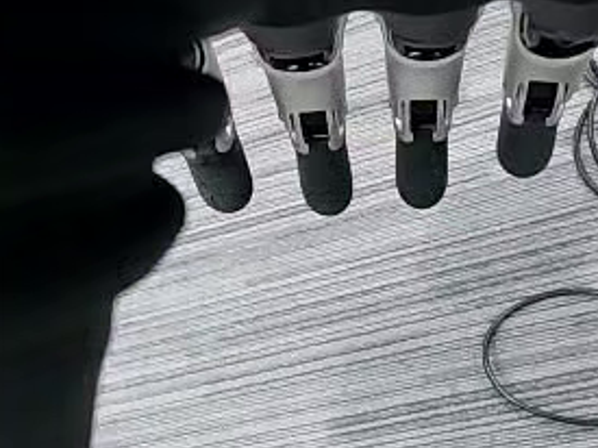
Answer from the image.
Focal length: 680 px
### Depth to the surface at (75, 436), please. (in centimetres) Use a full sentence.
Seen from the camera, the surface at (75, 436) lies at a depth of 7 cm.

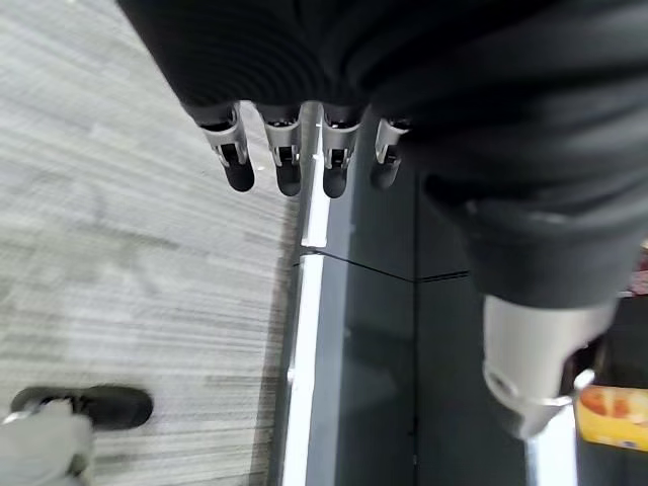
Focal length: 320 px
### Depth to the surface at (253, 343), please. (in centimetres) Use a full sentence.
Seen from the camera, the surface at (253, 343) lies at a depth of 68 cm.

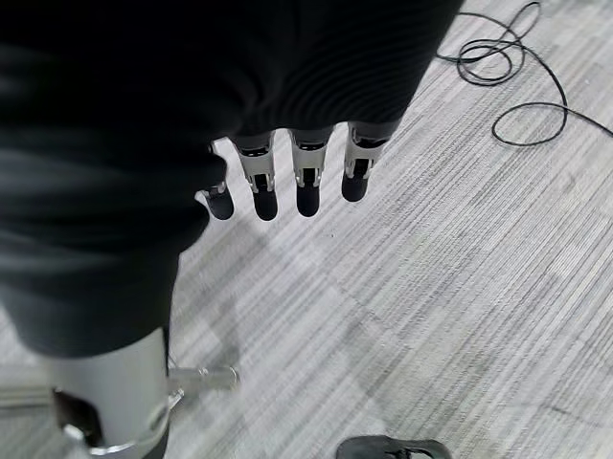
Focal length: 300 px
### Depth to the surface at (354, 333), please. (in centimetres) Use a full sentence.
Seen from the camera, the surface at (354, 333) lies at a depth of 59 cm.

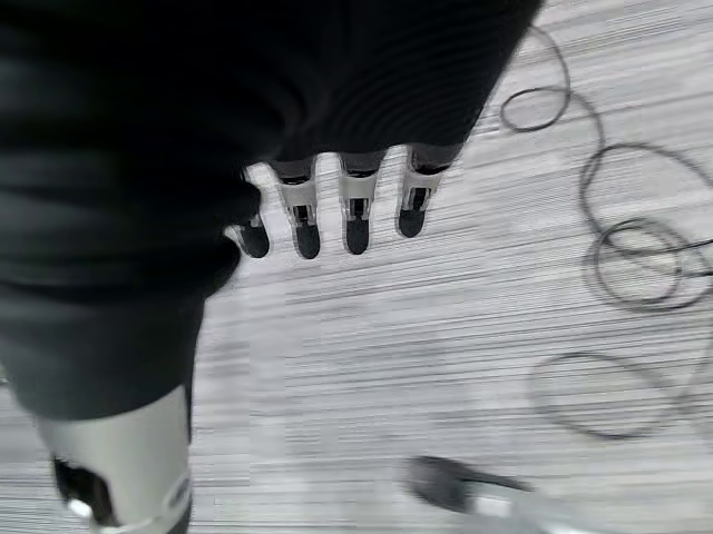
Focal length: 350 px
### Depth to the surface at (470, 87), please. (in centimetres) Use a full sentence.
Seen from the camera, the surface at (470, 87) lies at a depth of 6 cm.

